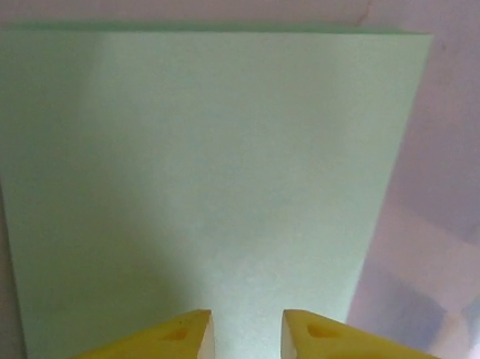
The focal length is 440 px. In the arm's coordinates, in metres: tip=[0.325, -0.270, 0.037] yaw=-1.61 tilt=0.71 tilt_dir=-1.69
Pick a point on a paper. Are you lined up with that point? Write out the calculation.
Paper: at (206, 167)
Where the gripper would land if lowered straight down: (199, 288)
Error right in the image: about 0.004 m
Error up in the image: about 0.032 m
Image right, in the arm's axes = (cos(yaw), sin(yaw)) = (cos(-1.61), sin(-1.61)) = (-0.039, -0.999)
Image up, in the arm's axes = (-sin(yaw), cos(yaw)) = (0.999, -0.039)
Move = error right * image right + error up * image up = 0.004 * (-0.039, -0.999) + 0.032 * (0.999, -0.039) = (0.032, -0.005) m
New position = tip + move = (0.325, -0.270) + (0.032, -0.005) = (0.357, -0.275) m
Length of the move = sqrt(0.032^2 + (-0.005)^2) = 0.032 m
Lined up (within 0.02 m)? 0.032 >= 0.02, so no
